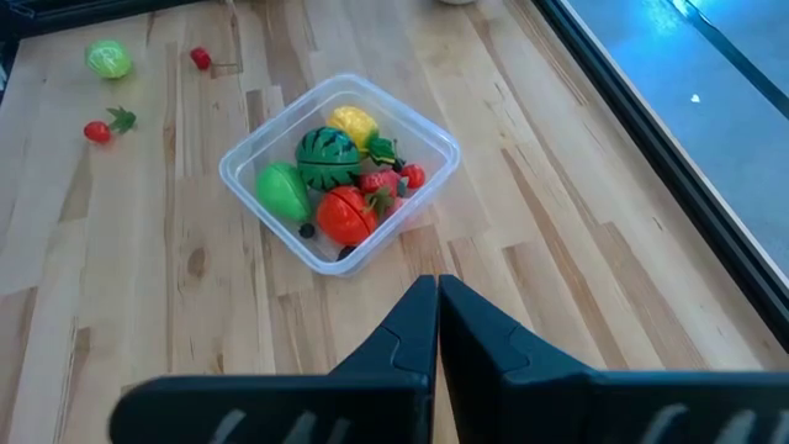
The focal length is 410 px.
- The red tomato at column 347, row 220 and the produce at column 107, row 59: which is further from the camera?
A. the red tomato B. the produce
- B. the produce
- How much distance separates the camera from the green pear-like fruit at column 280, row 185?
A. 0.375 m B. 0.074 m C. 0.127 m D. 0.218 m
- A. 0.375 m
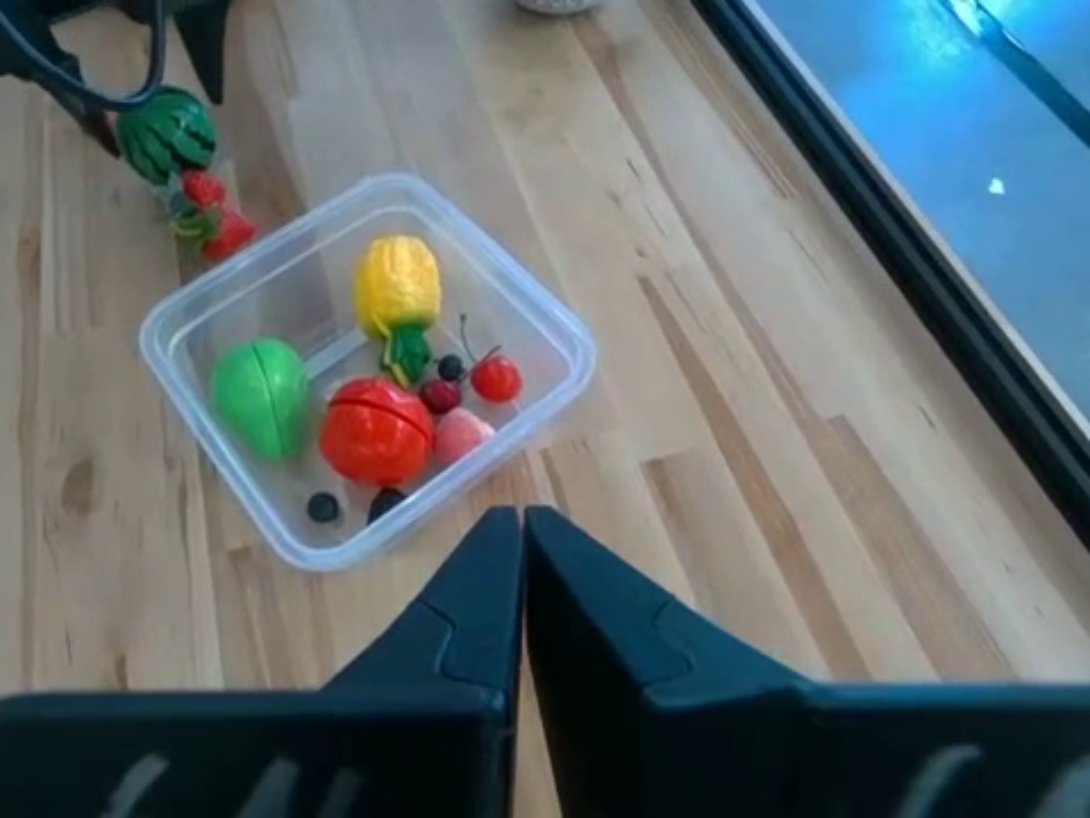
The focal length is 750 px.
- The red tomato at column 380, row 421 and the tupperware at column 273, row 294: which is further from the camera?
A. the red tomato B. the tupperware
- B. the tupperware
- How much distance separates the camera from the striped green melon at column 162, row 132?
A. 0.992 m B. 0.448 m C. 0.666 m
- B. 0.448 m
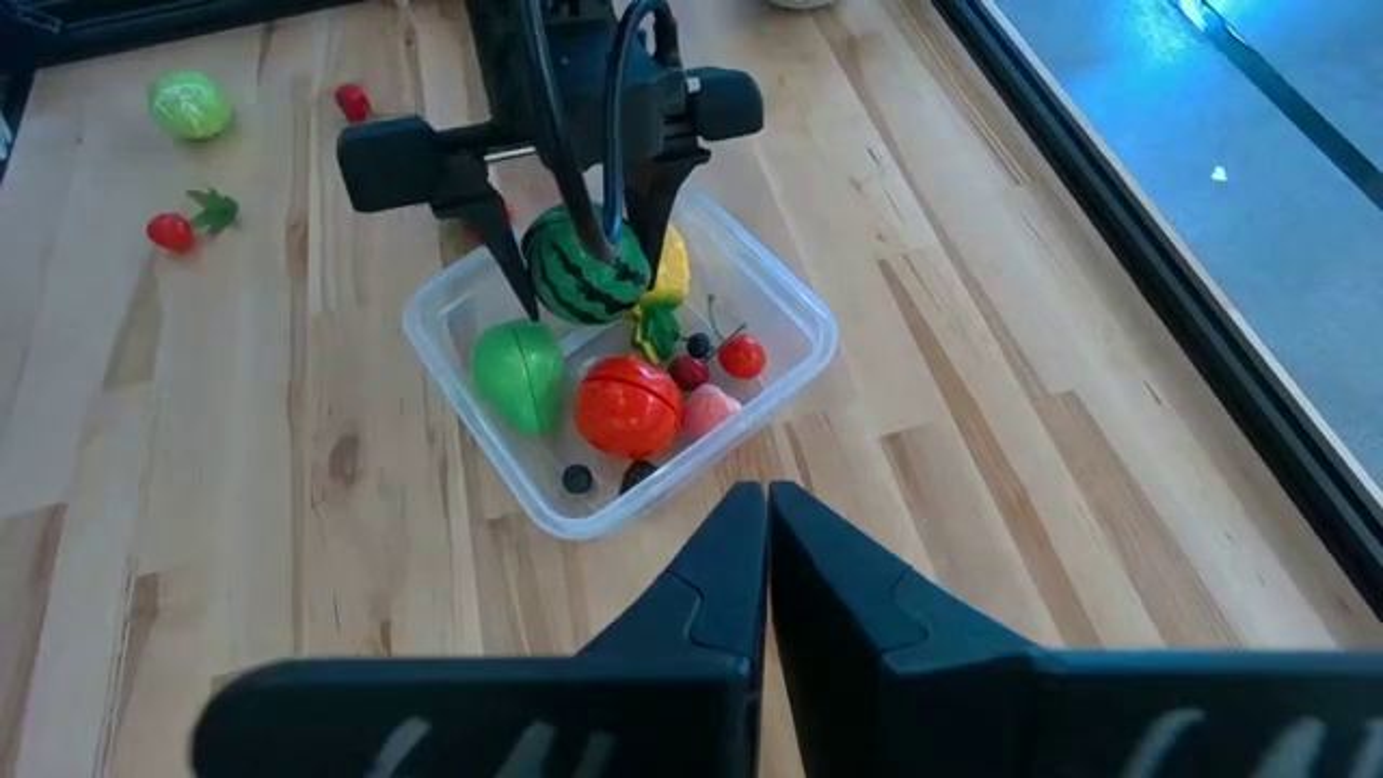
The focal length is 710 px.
- The red tomato at column 627, row 392 and the green ball at column 189, row 104: which is further from the camera?
A. the red tomato B. the green ball
- B. the green ball
- How much distance separates the camera from the striped green melon at column 588, row 290?
A. 0.201 m B. 0.337 m C. 0.564 m D. 0.946 m
- B. 0.337 m
